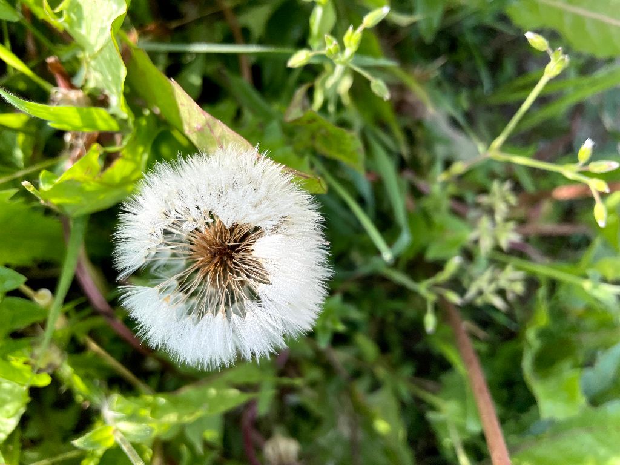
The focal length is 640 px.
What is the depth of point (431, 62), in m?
0.194
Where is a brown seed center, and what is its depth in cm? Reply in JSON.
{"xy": [228, 257], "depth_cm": 12.7}
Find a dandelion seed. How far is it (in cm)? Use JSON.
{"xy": [223, 257], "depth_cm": 12.7}
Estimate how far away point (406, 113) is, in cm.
18.8
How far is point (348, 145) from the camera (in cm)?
13.7
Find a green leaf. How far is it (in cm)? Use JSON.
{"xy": [172, 409], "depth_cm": 14.0}
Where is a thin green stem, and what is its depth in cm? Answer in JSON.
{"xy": [63, 281], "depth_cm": 12.7}
